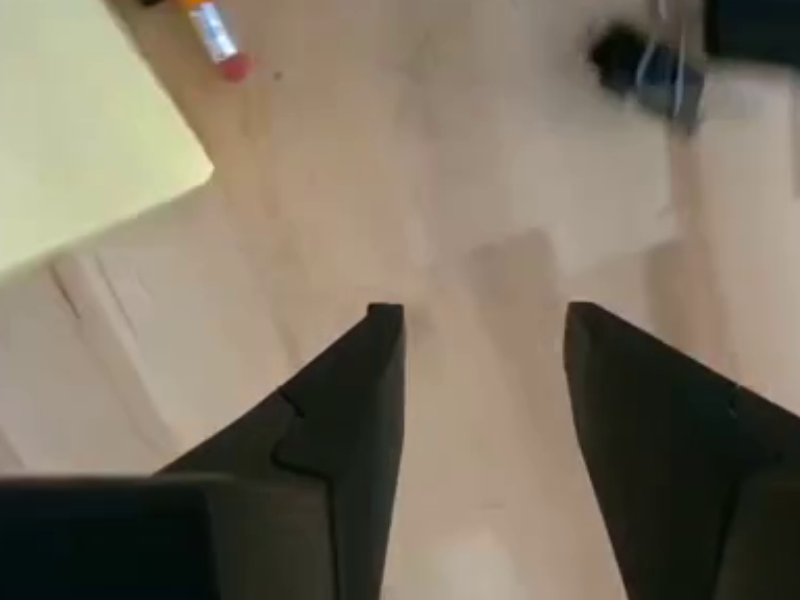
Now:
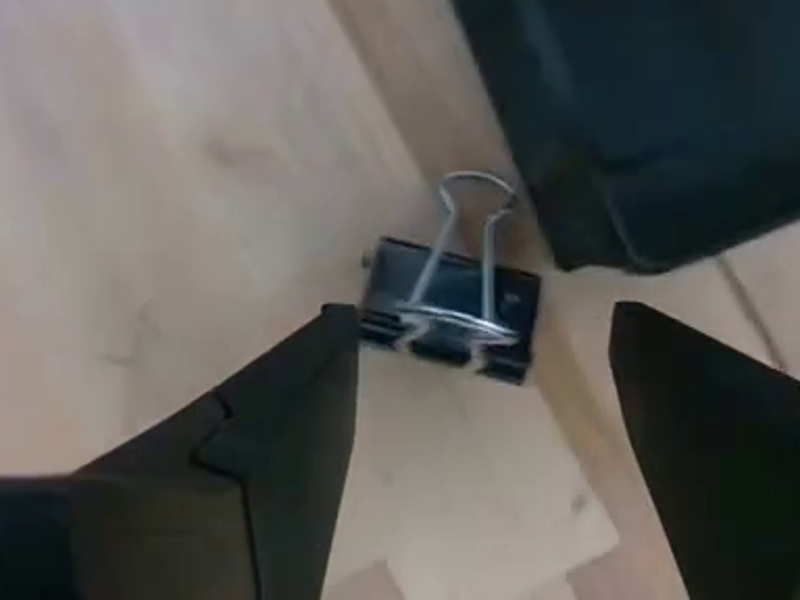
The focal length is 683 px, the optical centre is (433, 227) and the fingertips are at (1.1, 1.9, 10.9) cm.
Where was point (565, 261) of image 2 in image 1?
[716, 46]
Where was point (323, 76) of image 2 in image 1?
out of view
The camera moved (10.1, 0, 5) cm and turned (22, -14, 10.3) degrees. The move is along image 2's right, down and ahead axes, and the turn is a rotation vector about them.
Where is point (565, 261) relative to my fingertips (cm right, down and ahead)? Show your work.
In image 1: (716, 46)
Lens distortion: small
Corrected for the turn = (716, 46) rotated by (-22, 14, -10.3) degrees = (902, 238)
Disparity in x = 902 - 565 = 337 px
Pixels from centre = 902 - 433 = 469 px
Depth = (focal length * move right - pixels from centre * move ahead) / disparity = (683 * 10.1 - 469 * 5) / 337 = (6898.3 - 2345) / 337 = 4553.3 / 337 = 13.5 cm
Right of the camera = (x - centre x) * depth / focal length = (565 - 433) * 13.5 / 683 = 2.6 cm
Down from the camera = (y - centre y) * depth / focal length = (261 - 227) * 13.5 / 683 = 0.7 cm
From the fingertips = (right, down, depth) - fingertips = (2.6, 0.7, 13.5) - (1.1, 1.9, 10.9) = (1.5, -1.2, 2.6) cm
Between the fingers? no
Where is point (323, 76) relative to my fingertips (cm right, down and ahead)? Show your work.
In image 1: out of view, so can't triangulate
Depth by eye ~ 13.9 cm
Right of the camera = (x - centre x) * depth / focal length = (323 - 433) * 13.9 / 683 = -2.2 cm
Down from the camera = (y - centre y) * depth / focal length = (76 - 227) * 13.9 / 683 = -3.1 cm
From the fingertips = (right, down, depth) - fingertips = (-2.2, -3.1, 13.9) - (1.1, 1.9, 10.9) = (-3.3, -5.0, 3.0) cm
Between the fingers? no
